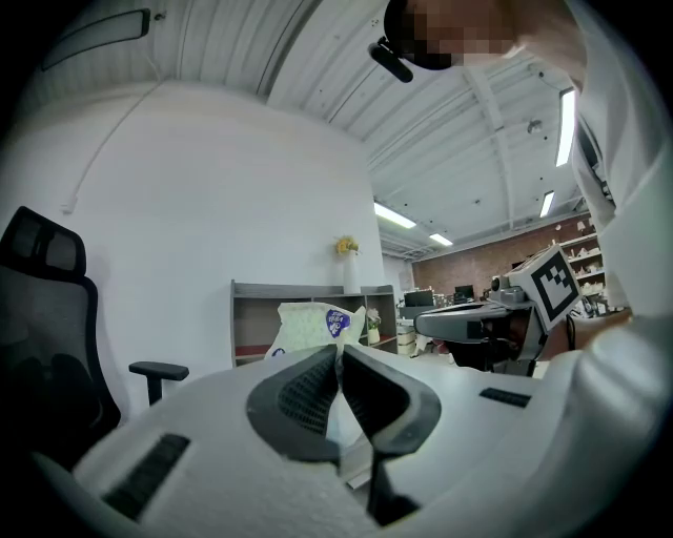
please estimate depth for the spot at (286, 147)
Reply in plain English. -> Roughly 89.7 centimeters.
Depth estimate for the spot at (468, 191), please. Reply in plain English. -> I'd estimate 217.5 centimeters.
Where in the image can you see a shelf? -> (258, 289)
